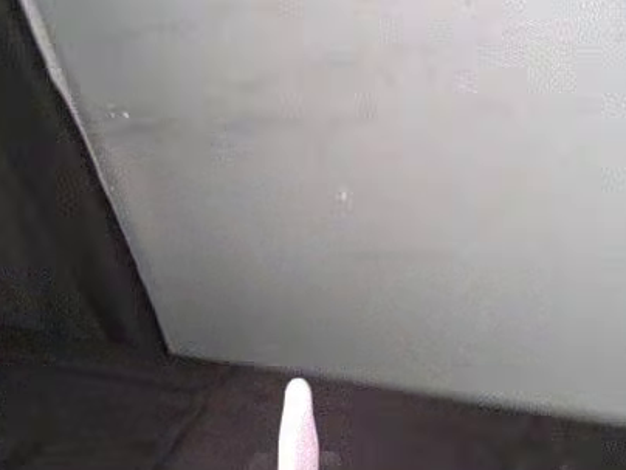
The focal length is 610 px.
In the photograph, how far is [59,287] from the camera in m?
0.980

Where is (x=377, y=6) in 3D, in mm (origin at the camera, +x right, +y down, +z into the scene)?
(68, -246, 669)

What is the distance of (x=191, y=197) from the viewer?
0.915m

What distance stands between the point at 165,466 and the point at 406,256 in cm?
43.5

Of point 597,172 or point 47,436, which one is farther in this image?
point 597,172

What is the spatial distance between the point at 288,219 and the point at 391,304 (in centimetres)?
18.4

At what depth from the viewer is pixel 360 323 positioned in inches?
35.15

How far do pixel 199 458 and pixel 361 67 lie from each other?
460mm

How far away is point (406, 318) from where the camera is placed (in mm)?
856

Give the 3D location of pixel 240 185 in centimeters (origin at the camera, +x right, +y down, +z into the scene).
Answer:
(-10.3, -7.0, 86.3)

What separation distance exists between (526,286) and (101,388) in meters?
0.505

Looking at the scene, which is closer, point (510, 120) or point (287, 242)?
point (510, 120)

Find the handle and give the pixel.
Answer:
[296, 466]

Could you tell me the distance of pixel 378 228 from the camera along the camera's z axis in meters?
0.805

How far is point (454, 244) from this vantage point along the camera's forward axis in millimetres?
771

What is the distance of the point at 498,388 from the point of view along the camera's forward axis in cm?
85.4

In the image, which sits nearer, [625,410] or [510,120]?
[510,120]

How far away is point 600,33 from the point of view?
60.0 cm
